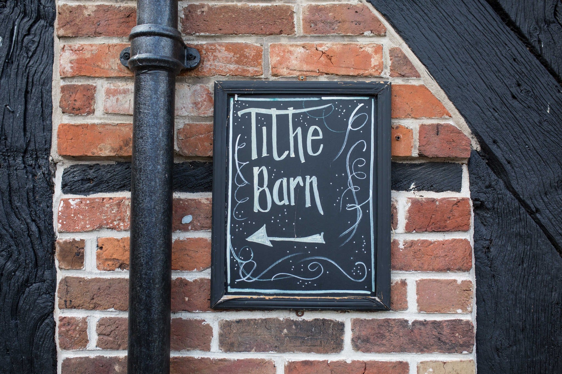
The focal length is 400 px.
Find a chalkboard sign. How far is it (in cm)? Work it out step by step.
Position in the image: (300, 195)
Edge pixels: (299, 308), (302, 82)
Apparent size = sqrt((302 - 299)^2 + (308 - 82)^2) = 226 px
Physical size: about 43.3 cm
Depth = focal length * physical size / apparent size = 400 * 43.3 / 226 = 76.6 cm
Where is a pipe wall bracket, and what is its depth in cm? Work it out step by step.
Position in the image: (158, 50)
Edge pixels: (121, 51), (200, 55)
Apparent size = sqrt((200 - 121)^2 + (55 - 51)^2) = 79 px
Physical size: about 14.2 cm
Depth = focal length * physical size / apparent size = 400 * 14.2 / 79 = 71.9 cm
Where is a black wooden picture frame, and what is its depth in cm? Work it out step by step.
Position in the image: (378, 197)
Edge pixels: (301, 309), (305, 82)
Apparent size = sqrt((305 - 301)^2 + (309 - 82)^2) = 227 px
Physical size: about 43.3 cm
Depth = focal length * physical size / apparent size = 400 * 43.3 / 227 = 76.3 cm
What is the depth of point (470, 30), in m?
0.796
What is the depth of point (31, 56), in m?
0.799
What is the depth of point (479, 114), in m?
0.789
